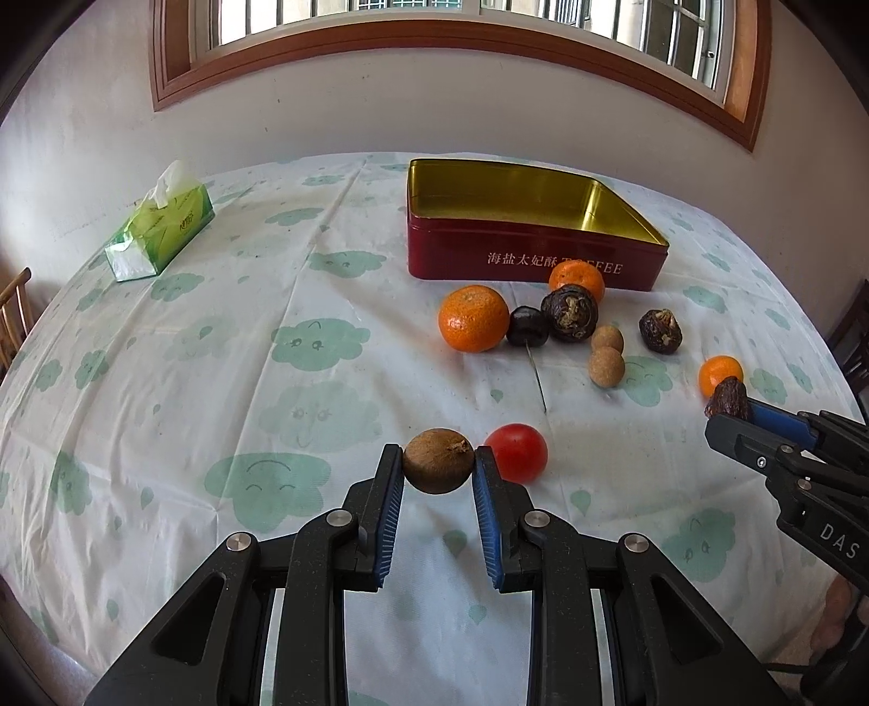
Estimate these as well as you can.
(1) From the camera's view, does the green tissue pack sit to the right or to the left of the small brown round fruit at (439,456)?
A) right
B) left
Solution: B
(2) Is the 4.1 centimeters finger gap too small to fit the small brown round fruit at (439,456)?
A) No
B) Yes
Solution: A
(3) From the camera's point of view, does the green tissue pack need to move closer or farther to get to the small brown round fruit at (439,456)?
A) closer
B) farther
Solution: A
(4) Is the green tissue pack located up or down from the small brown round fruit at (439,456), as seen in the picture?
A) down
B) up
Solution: B
